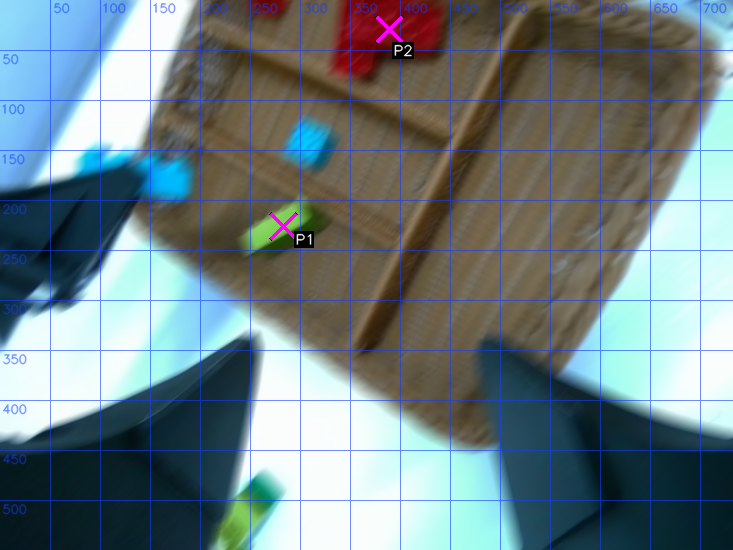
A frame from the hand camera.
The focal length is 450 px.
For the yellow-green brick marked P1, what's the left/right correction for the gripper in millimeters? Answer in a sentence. With respect to the gripper tips, the lateral displacement of the yellow-green brick marked P1 is 71 millimetres left.
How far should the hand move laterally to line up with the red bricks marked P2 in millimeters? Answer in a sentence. The lateral shift required before the jaws line up with the red bricks marked P2 is 17 millimetres right.
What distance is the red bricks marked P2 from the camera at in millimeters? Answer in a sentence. Along the camera's viewing axis, the red bricks marked P2 is 344 millimetres out.
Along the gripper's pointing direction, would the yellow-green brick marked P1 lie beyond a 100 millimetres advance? Yes.
